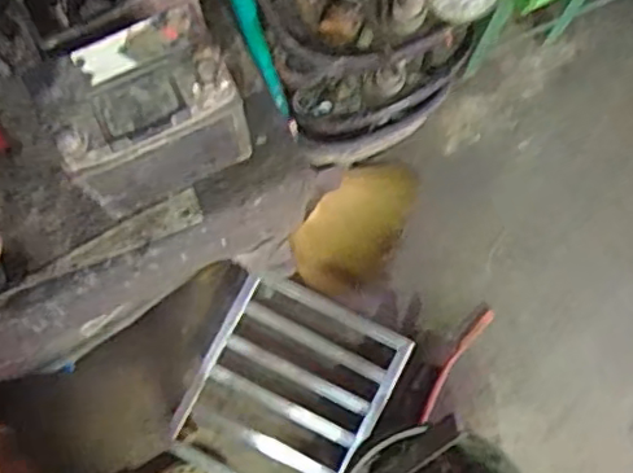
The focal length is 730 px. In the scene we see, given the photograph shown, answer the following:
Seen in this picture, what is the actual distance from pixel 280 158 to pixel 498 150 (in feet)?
2.38

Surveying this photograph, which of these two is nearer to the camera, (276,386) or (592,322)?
(276,386)

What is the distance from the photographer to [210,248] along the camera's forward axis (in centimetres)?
97.4

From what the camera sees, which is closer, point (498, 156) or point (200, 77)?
point (200, 77)

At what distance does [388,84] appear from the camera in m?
1.13

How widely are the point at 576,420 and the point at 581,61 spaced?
2.441 ft

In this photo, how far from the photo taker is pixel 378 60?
36.20 inches

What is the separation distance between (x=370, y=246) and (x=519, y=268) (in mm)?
321

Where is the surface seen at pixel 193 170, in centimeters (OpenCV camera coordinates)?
(-14.6, -7.9, 87.1)

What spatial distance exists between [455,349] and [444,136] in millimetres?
450

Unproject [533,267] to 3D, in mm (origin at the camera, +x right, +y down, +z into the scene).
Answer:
(447, 64, 1494)

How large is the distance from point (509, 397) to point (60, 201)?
93.1cm

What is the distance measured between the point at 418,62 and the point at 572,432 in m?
0.76

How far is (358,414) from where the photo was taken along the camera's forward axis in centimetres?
120.1

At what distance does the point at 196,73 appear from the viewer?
2.448 ft

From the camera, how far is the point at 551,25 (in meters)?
1.46

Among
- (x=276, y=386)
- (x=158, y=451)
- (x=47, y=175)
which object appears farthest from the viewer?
(x=158, y=451)

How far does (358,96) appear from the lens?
113.7 cm

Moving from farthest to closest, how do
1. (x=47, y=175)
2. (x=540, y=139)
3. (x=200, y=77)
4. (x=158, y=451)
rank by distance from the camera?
(x=540, y=139) → (x=158, y=451) → (x=47, y=175) → (x=200, y=77)

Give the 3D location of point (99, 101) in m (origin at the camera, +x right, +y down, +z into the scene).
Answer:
(-0.220, -0.136, 0.739)

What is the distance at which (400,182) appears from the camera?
4.844 feet

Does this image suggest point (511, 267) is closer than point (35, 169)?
No

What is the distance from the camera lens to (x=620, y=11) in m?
1.52
